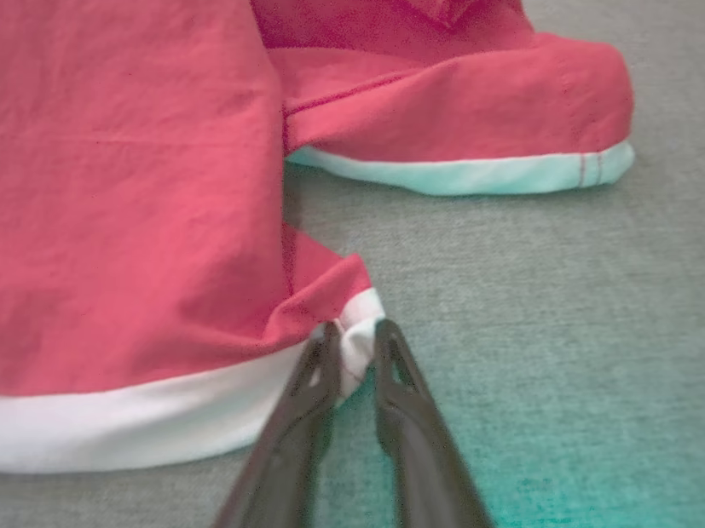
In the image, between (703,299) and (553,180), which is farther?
(553,180)

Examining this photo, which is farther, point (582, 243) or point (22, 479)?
point (582, 243)

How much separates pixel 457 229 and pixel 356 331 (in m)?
0.048

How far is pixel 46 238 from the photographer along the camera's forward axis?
0.120 m

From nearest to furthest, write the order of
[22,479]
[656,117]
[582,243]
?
[22,479]
[582,243]
[656,117]

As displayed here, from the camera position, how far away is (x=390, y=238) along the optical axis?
0.418ft

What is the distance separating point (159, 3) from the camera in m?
0.133

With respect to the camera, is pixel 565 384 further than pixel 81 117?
No

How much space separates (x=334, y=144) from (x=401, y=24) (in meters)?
0.064

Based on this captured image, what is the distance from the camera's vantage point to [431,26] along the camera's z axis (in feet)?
0.524

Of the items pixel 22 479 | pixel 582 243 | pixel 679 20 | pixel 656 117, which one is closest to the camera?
pixel 22 479

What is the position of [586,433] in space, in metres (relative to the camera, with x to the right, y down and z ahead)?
(0.052, 0.038, 0.090)

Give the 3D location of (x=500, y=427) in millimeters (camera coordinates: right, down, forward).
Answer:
(34, 37, 93)

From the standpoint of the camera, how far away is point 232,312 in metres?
0.106

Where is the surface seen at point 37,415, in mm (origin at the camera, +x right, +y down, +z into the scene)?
(-79, 38, 101)

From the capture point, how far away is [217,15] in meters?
0.134

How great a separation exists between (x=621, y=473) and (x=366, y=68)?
14.2 cm

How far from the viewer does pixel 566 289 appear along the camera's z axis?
4.40 inches

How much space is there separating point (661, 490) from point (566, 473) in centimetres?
1.9

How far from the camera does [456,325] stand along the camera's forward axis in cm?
10.9

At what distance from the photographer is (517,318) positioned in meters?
0.108

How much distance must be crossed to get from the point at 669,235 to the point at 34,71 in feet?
0.633

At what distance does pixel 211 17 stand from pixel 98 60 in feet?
0.121
